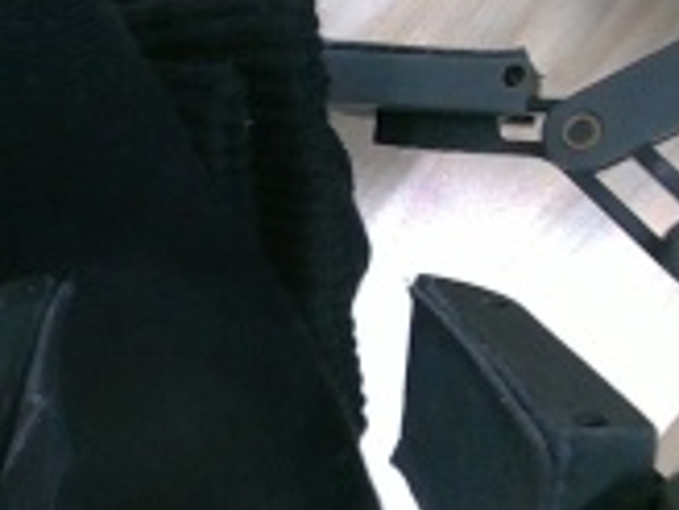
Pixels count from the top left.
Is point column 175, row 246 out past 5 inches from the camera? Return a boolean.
False
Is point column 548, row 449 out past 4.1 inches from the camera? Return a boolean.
False
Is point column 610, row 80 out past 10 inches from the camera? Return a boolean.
False
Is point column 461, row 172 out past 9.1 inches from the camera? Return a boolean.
False
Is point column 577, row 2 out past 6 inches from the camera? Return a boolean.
True
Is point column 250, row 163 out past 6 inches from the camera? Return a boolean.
False
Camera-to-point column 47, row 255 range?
The depth is 3.4 inches.
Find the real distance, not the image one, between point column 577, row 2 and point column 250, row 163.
That's roughly 4.3 inches.
